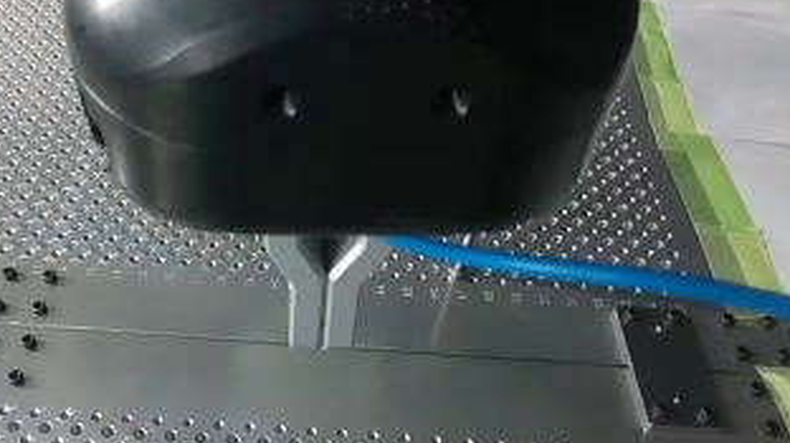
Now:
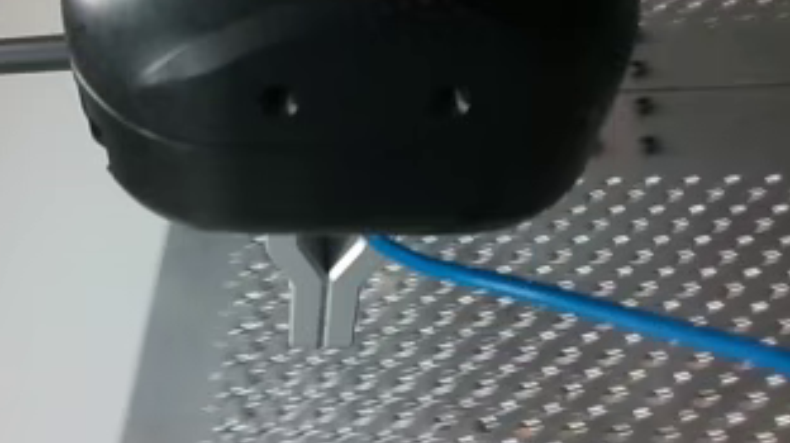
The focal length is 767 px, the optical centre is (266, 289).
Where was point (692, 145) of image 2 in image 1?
[48, 381]
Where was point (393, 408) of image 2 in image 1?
out of view
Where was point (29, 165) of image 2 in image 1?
out of view
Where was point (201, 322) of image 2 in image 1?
out of view
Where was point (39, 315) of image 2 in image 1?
out of view
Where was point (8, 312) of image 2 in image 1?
out of view
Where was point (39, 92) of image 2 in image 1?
out of view
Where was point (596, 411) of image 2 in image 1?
out of view
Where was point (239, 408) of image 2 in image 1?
out of view
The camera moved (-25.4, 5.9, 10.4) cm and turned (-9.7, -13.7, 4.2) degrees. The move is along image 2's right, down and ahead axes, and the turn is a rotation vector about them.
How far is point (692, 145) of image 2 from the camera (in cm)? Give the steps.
Match in image 1: (48, 381)
Lens distortion: small
Without the rotation = (48, 381) rotated by (9.7, 13.7, -4.2) degrees = (240, 258)
Shift in x = 240 - 692 = -452 px
Pixels from centre = 240 - 266 = -26 px
Depth = (focal length × move right - pixels from centre × move ahead) / shift = (767 × (-25.4) - (-26) × 10.4) / (-452) = (-19481.8 - (-270.4)) / (-452) = -19211.4 / (-452) = 42.5 cm
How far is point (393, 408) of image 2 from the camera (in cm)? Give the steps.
Match in image 1: out of view, so can't triangulate
Estimated depth ≈ 38.8 cm
